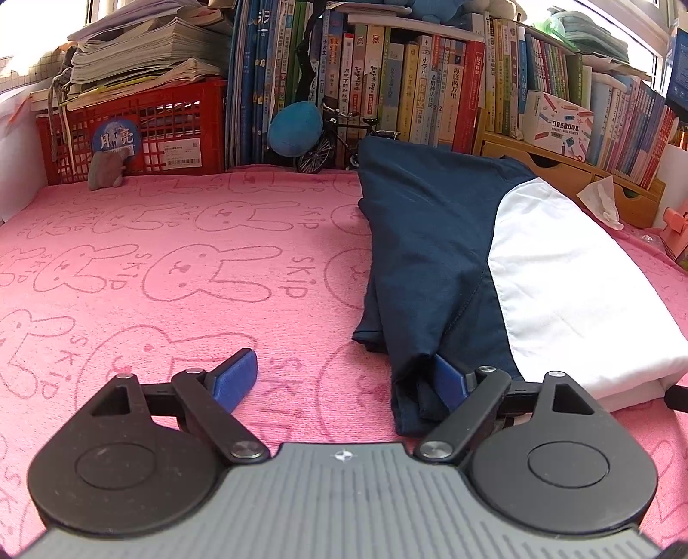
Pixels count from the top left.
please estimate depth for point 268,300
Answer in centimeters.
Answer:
Around 20.1 cm
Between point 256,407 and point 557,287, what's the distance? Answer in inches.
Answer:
Around 7.2 in
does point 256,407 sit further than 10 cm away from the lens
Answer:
Yes
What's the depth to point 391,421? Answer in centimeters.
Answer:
Around 13.8 cm
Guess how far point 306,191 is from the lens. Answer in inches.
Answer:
Around 14.1 in
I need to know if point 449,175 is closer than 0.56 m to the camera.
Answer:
Yes
